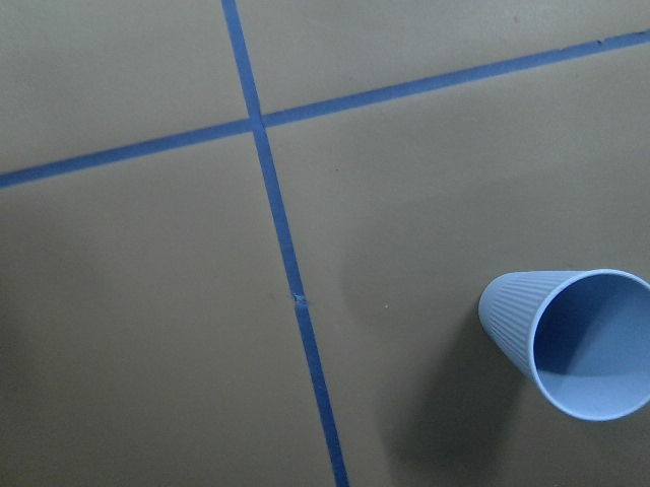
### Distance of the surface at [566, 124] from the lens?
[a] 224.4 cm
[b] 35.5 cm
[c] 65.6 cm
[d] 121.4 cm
b

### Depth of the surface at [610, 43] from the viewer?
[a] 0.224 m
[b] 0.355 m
b

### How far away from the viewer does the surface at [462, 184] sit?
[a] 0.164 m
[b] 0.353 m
b

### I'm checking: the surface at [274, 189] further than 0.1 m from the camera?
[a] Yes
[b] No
a

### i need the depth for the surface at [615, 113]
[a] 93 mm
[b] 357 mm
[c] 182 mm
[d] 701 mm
b

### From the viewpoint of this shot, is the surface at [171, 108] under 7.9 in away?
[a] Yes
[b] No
b

